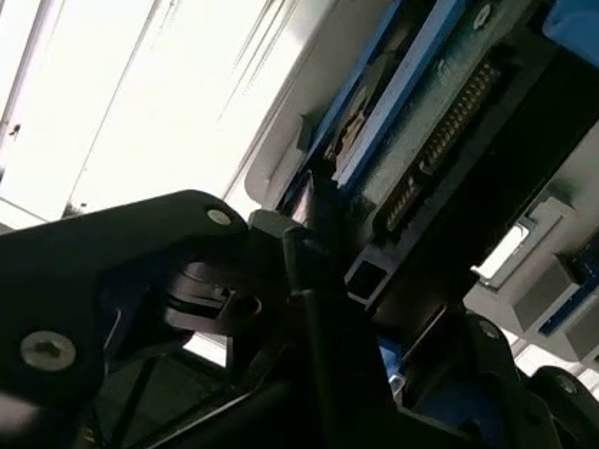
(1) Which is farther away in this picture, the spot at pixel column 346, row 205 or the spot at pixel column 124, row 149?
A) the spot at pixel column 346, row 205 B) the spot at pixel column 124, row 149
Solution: B) the spot at pixel column 124, row 149
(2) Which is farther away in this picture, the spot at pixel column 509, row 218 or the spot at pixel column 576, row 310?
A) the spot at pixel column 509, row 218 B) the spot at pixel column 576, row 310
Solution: B) the spot at pixel column 576, row 310
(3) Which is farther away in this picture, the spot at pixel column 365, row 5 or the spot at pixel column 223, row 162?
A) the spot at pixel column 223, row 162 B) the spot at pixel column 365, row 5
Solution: A) the spot at pixel column 223, row 162
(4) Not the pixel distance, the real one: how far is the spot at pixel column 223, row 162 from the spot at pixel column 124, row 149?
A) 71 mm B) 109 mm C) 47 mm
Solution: C) 47 mm
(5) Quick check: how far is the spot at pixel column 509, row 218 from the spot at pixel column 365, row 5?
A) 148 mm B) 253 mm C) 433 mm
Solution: A) 148 mm
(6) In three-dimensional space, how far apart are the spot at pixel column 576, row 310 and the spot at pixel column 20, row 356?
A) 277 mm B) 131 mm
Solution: A) 277 mm
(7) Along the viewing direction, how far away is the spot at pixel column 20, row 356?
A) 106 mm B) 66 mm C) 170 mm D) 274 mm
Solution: B) 66 mm
